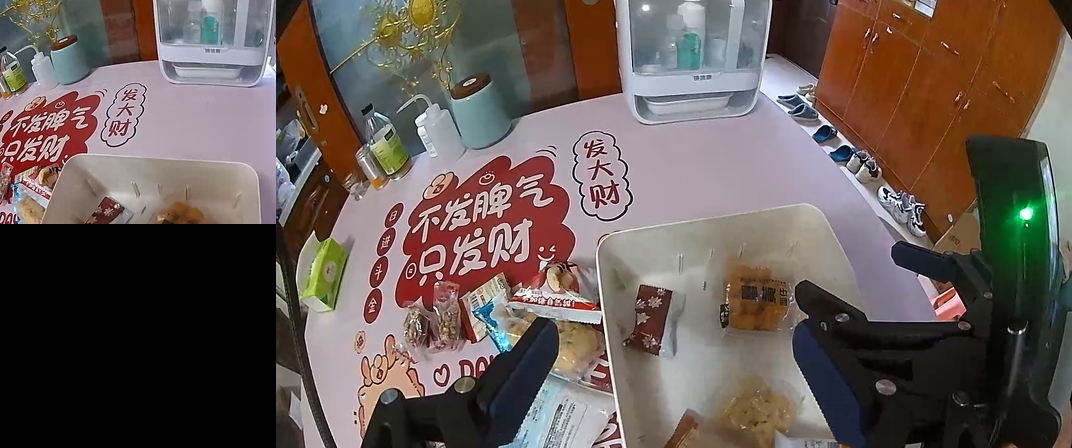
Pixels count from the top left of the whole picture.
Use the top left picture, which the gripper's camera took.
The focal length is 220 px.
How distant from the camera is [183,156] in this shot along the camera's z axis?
34.1 cm

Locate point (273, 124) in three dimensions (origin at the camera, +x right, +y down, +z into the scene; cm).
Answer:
(26.2, 1.3, 35.7)

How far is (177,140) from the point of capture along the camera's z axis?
0.372 metres

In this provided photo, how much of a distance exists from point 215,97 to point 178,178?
0.860 feet

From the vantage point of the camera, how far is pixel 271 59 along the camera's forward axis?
1.615 ft

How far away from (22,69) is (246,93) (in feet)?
2.474

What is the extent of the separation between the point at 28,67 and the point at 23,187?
1.947 ft

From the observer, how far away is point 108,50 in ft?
2.367

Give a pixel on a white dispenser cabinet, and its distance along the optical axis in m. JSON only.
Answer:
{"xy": [212, 23], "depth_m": 0.421}

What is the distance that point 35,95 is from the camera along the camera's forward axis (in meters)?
0.662

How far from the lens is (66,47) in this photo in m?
0.582

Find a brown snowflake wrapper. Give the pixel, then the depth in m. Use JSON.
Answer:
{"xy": [102, 216], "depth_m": 0.268}

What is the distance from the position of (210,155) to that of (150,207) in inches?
5.27

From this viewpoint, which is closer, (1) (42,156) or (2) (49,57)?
(1) (42,156)

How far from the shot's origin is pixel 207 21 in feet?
1.389

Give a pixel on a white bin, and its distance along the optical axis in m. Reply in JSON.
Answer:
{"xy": [251, 207], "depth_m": 0.187}

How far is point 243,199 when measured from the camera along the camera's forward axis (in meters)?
0.220

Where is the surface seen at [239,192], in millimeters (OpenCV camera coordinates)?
(123, 97, 227)

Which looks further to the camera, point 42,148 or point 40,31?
point 40,31

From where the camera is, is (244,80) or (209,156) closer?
(209,156)
